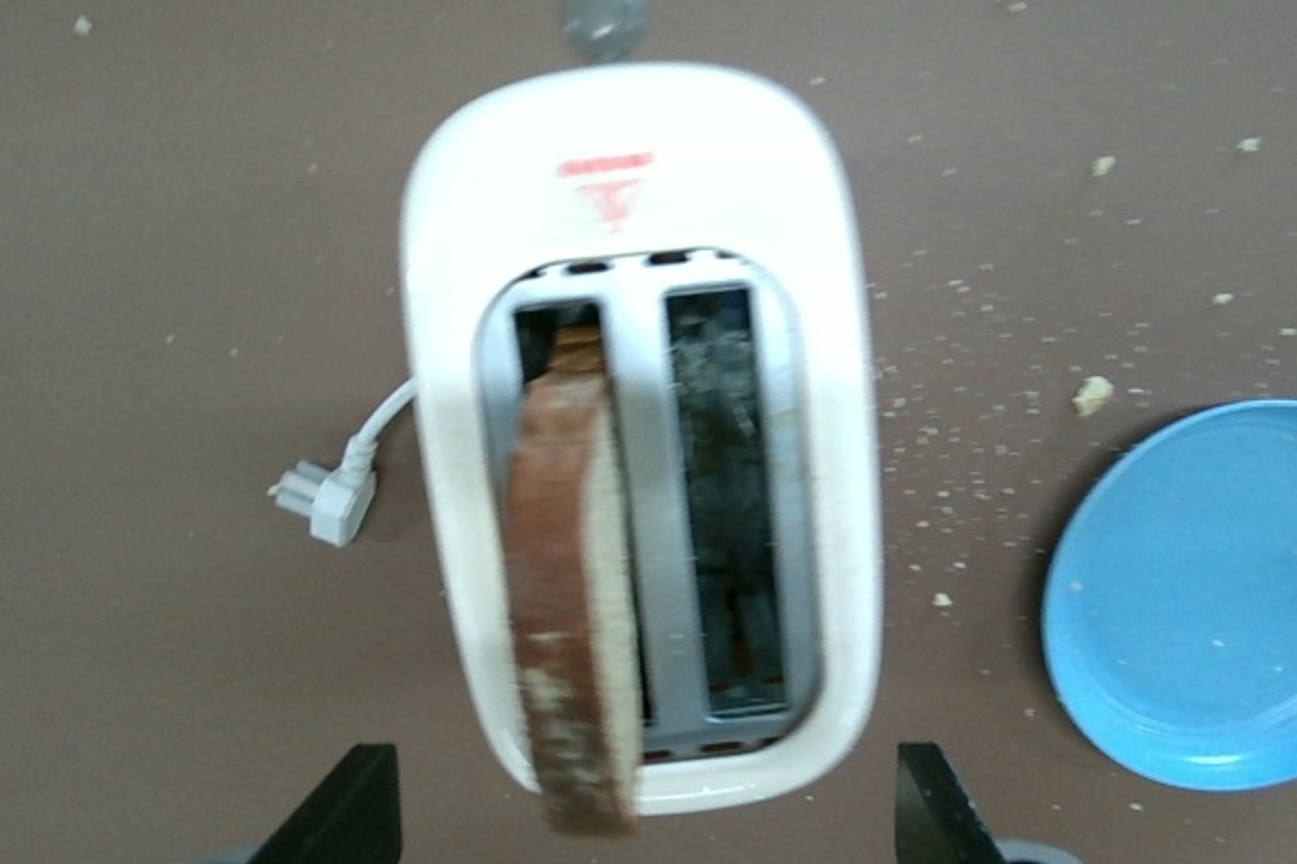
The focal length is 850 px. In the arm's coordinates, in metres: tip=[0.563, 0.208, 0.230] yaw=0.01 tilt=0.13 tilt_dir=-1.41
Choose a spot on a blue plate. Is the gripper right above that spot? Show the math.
Blue plate: pixel (1221, 586)
Going straight down, the gripper lands at: (662, 591)
Error right in the picture ≈ 0.272 m
Error up in the picture ≈ -0.069 m
Picture right, in the arm's axes = (cos(yaw), sin(yaw)) = (cos(0.01), sin(0.01)) = (1.000, 0.010)
Picture up, in the arm's axes = (-sin(yaw), cos(yaw)) = (-0.010, 1.000)
Move = error right × picture right + error up × picture up = 0.272 × (1.000, 0.010) + (-0.069) × (-0.010, 1.000) = (0.273, -0.066) m
Target = tip + move = (0.563, 0.208) + (0.273, -0.066) = (0.836, 0.142) m
Length of the move = √(0.273² + (-0.066)²) = 0.281 m
Lined up (within 0.02 m)? 0.281 ≥ 0.02, so no
